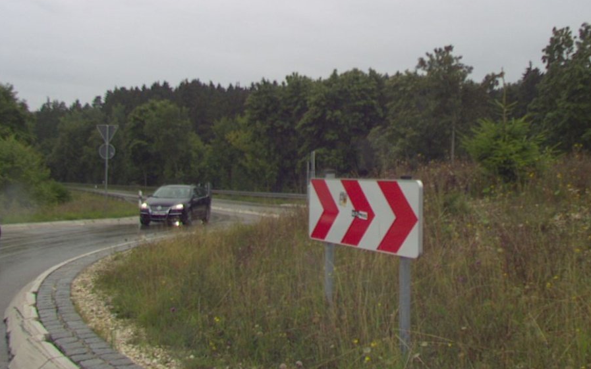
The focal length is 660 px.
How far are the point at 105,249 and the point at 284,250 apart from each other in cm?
499

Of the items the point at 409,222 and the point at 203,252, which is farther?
the point at 203,252

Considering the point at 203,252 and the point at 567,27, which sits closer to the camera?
the point at 203,252

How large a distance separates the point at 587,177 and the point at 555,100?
37000 mm

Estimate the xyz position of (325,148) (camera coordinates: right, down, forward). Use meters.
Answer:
(2.77, -3.11, 58.35)

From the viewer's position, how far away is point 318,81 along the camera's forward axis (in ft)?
219

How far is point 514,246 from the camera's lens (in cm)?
586

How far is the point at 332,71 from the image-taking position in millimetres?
59023

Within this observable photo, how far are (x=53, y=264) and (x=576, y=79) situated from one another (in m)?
35.6

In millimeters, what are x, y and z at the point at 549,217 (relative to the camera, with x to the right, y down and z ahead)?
(2739, 339, 7012)

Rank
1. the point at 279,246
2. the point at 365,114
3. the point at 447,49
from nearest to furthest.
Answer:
the point at 279,246 → the point at 447,49 → the point at 365,114

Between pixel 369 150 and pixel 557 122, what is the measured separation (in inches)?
990

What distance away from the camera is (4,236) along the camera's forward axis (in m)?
12.7

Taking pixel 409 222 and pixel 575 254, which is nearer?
pixel 409 222

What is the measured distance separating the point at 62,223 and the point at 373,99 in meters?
42.6

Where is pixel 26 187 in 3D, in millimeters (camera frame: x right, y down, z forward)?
(-13958, 125, 34770)

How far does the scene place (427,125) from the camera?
170 feet

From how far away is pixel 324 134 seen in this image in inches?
2281

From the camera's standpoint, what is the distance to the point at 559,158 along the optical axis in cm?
935

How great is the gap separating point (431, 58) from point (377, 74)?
12882 millimetres

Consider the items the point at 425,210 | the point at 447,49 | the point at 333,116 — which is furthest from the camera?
the point at 333,116

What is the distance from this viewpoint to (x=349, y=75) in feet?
198

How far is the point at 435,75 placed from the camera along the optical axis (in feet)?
164
